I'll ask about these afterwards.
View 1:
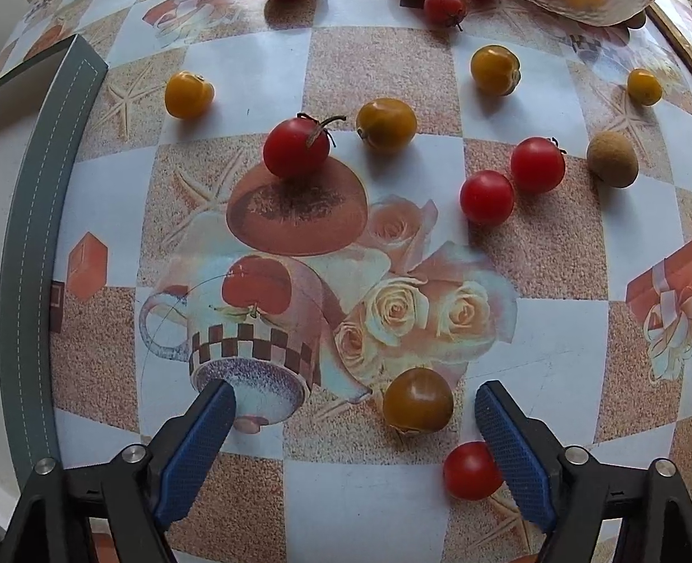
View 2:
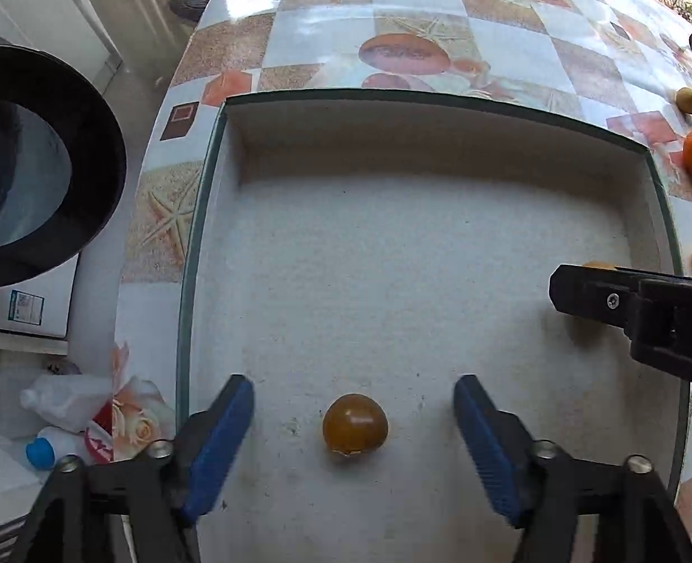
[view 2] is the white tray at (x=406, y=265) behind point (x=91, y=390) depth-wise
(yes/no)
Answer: No.
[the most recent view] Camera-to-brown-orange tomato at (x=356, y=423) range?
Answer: 10.7 cm.
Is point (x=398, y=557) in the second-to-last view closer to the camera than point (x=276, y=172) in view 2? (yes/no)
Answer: Yes.
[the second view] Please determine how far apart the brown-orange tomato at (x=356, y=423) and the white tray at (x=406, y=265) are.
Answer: 6.5 cm.
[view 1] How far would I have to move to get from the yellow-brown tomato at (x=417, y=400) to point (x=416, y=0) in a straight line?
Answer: 18.8 cm.
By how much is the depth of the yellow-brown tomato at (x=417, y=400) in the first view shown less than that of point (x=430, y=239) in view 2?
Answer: 4.1 cm.
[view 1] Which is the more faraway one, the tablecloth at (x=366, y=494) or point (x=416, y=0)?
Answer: Point (x=416, y=0).
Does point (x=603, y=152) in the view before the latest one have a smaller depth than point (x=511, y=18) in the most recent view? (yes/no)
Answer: Yes.
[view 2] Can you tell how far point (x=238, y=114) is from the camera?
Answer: 13.1 cm.
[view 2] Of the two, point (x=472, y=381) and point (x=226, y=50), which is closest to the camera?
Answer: Point (x=472, y=381).
